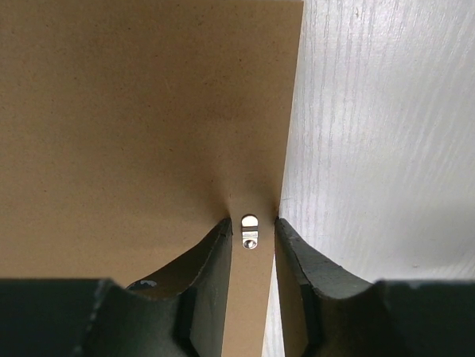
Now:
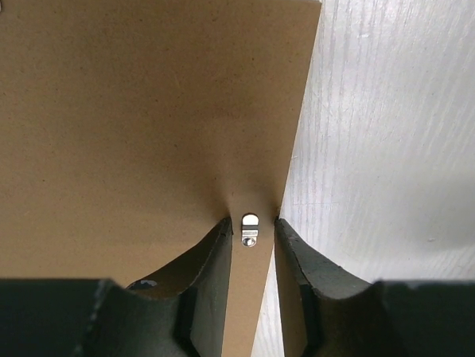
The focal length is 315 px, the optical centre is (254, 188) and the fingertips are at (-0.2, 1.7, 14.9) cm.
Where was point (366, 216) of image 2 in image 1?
[360, 230]
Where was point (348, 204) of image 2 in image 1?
[343, 218]
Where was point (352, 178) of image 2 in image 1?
[346, 189]
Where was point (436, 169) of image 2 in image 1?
[426, 185]
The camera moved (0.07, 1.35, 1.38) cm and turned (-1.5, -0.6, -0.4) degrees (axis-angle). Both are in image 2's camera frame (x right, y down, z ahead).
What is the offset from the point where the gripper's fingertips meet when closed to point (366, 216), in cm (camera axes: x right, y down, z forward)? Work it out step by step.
In image 1: (360, 230)
Lens distortion: small
With the camera's turn undone = (360, 230) rotated by (1.5, 0.6, 0.4) degrees = (363, 223)
Disparity in y = 223 - 216 = 7 px, too small to triangulate
Depth ~ 15.4 cm
Right of the camera = (x - centre x) * depth / focal length = (366 - 254) * 15.4 / 315 = 5.5 cm
Down from the camera = (y - centre y) * depth / focal length = (216 - 188) * 15.4 / 315 = 1.4 cm
Offset = (right, down, depth) - fingertips = (5.5, 1.4, 15.4) - (-0.2, 1.7, 14.9) = (5.7, -0.3, 0.5) cm
Would the fingertips close on that exact spot? no
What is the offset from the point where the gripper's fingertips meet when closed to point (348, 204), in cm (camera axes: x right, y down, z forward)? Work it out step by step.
In image 1: (343, 218)
Lens distortion: small
With the camera's turn undone = (343, 218) rotated by (1.5, 0.6, 0.4) degrees = (346, 210)
Disparity in y = 210 - 204 = 6 px, too small to triangulate
Depth ~ 14.8 cm
Right of the camera = (x - centre x) * depth / focal length = (348 - 254) * 14.8 / 315 = 4.4 cm
Down from the camera = (y - centre y) * depth / focal length = (204 - 188) * 14.8 / 315 = 0.8 cm
Offset = (right, down, depth) - fingertips = (4.4, 0.8, 14.8) - (-0.2, 1.7, 14.9) = (4.6, -0.9, -0.1) cm
Would the fingertips close on that exact spot? maybe
